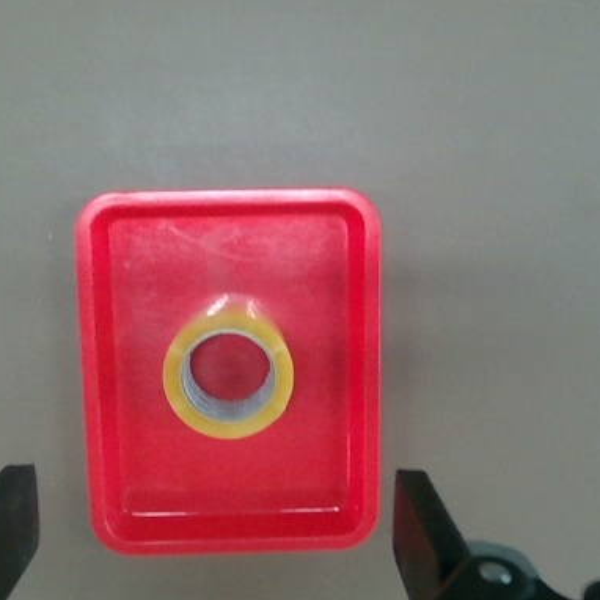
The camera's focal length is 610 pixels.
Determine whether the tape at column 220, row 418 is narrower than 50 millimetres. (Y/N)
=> N
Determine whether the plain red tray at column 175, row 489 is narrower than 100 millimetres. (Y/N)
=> N
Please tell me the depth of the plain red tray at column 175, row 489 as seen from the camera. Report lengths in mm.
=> 582
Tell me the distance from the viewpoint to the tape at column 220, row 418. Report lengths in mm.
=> 529
